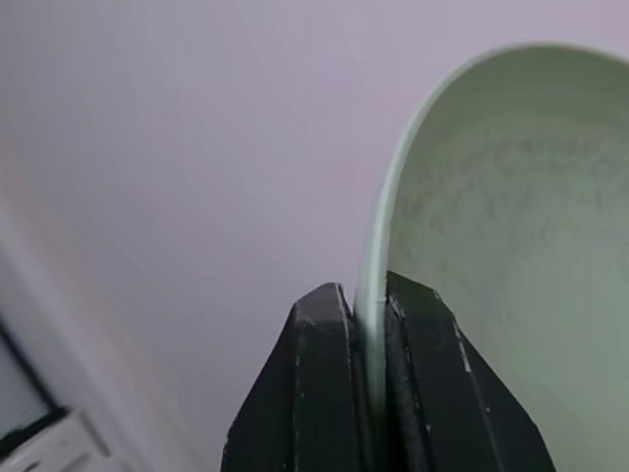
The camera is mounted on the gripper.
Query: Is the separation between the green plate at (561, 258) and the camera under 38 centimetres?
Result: yes
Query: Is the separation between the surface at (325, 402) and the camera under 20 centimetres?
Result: yes
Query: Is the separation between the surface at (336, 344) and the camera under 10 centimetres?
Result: yes
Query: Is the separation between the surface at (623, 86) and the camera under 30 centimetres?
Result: yes
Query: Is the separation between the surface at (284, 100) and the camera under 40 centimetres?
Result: no
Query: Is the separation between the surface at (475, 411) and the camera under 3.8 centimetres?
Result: no
